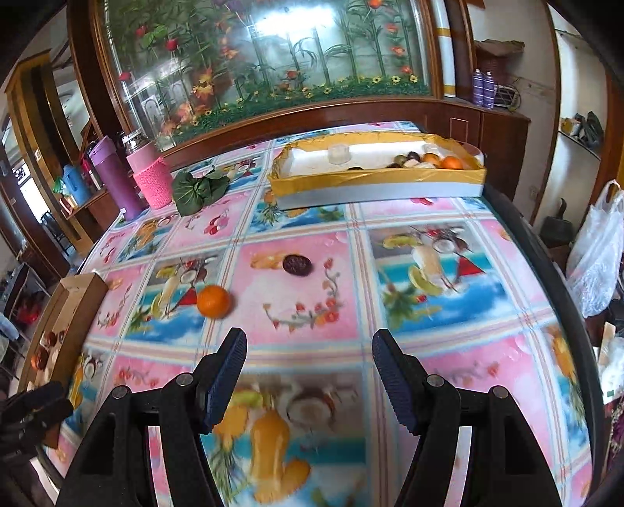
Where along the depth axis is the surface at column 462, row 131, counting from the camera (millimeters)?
940

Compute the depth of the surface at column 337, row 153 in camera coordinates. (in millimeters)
372

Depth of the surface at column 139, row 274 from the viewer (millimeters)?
296

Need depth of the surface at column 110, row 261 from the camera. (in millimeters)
353

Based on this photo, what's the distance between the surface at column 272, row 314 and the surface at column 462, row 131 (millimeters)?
1382

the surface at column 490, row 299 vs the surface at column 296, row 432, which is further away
surface at column 490, row 299

